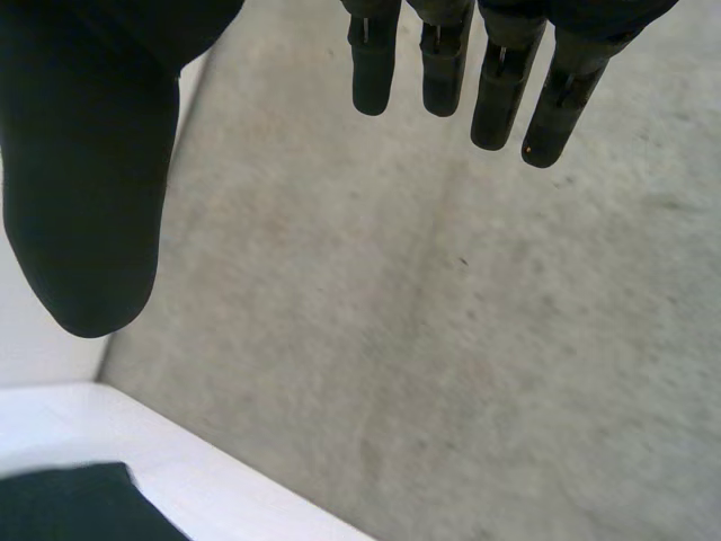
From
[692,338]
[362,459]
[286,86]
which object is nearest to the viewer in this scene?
[692,338]

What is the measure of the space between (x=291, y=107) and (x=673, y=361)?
72.6 cm

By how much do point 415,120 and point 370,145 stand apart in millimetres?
86

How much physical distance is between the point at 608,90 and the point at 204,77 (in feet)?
2.532

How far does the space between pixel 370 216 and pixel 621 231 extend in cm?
36.4

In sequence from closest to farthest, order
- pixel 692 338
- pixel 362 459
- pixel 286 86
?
1. pixel 692 338
2. pixel 362 459
3. pixel 286 86

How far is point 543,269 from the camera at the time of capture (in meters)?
0.617

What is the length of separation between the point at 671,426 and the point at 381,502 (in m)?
0.396

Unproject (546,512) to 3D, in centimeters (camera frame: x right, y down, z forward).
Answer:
(24.6, 31.7, 56.7)

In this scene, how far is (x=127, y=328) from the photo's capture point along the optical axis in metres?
0.915

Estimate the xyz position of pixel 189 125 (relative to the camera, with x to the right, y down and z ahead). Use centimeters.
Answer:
(-35.4, -30.0, 93.9)

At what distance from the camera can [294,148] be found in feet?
2.694

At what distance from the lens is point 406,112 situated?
74.3 centimetres

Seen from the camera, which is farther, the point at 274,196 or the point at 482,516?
the point at 274,196

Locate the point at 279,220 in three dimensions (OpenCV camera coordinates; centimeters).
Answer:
(-13.9, -8.4, 80.7)

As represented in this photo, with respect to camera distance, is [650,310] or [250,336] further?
[250,336]

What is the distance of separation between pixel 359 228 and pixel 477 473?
0.406 meters

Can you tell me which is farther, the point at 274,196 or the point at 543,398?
the point at 274,196

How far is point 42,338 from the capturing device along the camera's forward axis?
79.5 cm

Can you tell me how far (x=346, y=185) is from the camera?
2.505ft

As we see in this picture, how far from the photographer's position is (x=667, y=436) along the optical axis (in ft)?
1.741

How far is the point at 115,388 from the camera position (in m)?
0.890

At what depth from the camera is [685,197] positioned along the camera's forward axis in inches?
22.18
